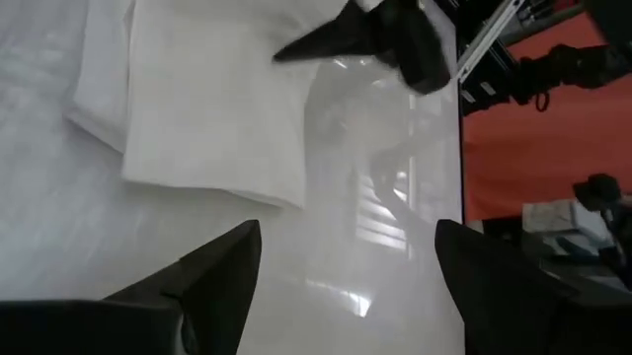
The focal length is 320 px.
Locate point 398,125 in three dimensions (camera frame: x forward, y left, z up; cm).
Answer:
(37.5, -9.3, 6.4)

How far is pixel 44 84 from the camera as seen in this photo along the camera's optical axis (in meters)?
0.167

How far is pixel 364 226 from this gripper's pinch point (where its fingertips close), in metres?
0.203

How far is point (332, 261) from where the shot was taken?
27.4cm

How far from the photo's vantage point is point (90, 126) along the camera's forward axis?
0.176 meters

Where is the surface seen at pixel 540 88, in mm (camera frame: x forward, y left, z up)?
(651, -456, 190)

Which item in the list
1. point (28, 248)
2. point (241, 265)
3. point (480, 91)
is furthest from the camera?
point (480, 91)

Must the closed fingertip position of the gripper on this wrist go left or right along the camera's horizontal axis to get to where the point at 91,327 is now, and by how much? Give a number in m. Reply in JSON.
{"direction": "left", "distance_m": 0.038}

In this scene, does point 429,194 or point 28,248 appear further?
point 429,194

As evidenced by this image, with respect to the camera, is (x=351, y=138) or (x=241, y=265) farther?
(x=351, y=138)

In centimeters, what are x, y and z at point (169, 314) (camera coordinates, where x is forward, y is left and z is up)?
(5.4, 2.6, -2.3)

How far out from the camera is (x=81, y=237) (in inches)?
6.48

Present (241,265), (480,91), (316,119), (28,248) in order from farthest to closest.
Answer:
(480,91), (316,119), (28,248), (241,265)

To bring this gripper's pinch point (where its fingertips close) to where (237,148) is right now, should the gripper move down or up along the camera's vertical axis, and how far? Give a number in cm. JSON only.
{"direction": "up", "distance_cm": 3.9}

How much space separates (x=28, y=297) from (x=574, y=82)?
0.820m

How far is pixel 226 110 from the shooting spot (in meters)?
0.204

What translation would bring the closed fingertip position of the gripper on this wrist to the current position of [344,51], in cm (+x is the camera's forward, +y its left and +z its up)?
(8.6, -0.5, 9.8)

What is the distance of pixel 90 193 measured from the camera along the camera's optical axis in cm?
17.1

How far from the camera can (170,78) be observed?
0.616 feet

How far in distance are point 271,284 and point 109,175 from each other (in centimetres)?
12.6

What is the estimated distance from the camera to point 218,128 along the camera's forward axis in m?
0.197

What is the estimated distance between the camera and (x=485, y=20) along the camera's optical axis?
508 millimetres

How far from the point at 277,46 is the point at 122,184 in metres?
0.145

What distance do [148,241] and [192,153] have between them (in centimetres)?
5.8

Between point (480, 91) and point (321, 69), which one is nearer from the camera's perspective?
point (321, 69)

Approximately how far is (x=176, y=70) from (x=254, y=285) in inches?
5.93

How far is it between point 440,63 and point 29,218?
216mm
